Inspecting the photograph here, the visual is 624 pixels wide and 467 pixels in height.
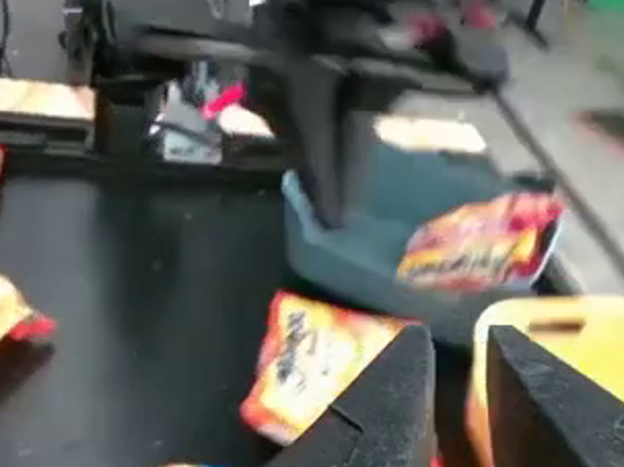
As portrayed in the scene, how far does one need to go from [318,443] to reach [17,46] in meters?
1.884

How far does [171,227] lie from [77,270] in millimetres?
88

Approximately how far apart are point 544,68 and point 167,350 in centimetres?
380.6

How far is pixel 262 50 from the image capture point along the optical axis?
30.2 cm

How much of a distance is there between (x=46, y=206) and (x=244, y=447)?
0.925ft

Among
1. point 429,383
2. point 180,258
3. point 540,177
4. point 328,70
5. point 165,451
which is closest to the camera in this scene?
point 429,383

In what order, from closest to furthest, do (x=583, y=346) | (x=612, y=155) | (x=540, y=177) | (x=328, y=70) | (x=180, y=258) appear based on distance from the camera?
(x=328, y=70)
(x=583, y=346)
(x=180, y=258)
(x=540, y=177)
(x=612, y=155)

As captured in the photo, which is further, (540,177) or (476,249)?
(540,177)

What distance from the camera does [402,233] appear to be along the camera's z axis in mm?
617

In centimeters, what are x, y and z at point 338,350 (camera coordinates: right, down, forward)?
(1.8, 7.2, 41.7)

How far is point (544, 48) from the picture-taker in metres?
4.161

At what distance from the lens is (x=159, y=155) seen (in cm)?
62.7

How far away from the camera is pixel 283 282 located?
53.1 centimetres

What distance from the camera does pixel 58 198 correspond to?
1.917ft

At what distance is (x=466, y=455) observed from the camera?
408 mm

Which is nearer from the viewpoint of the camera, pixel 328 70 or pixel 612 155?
pixel 328 70

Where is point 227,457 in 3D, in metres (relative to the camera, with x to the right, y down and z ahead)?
(-0.046, 0.127, 0.389)

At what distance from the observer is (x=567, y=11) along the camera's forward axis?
500.2 cm

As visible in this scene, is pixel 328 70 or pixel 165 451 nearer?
pixel 328 70

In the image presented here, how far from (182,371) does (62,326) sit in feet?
0.278

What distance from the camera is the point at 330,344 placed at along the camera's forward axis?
0.422 m

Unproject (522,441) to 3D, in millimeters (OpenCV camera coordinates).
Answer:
(26, 26, 81)
